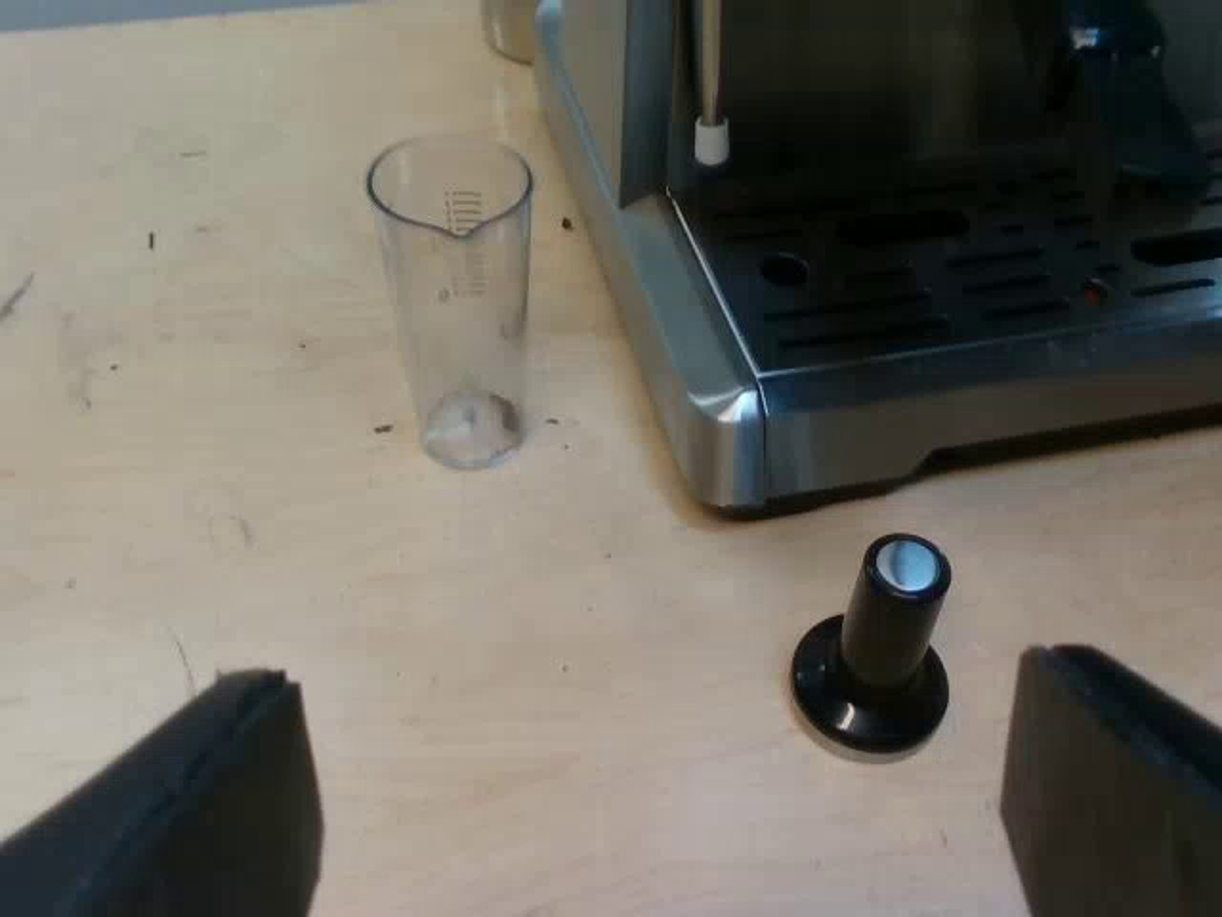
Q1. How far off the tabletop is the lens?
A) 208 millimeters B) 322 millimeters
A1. B

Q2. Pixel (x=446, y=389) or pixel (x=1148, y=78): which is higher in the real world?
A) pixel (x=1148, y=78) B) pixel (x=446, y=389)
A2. A

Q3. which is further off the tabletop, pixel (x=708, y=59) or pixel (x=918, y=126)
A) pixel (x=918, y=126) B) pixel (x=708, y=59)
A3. B

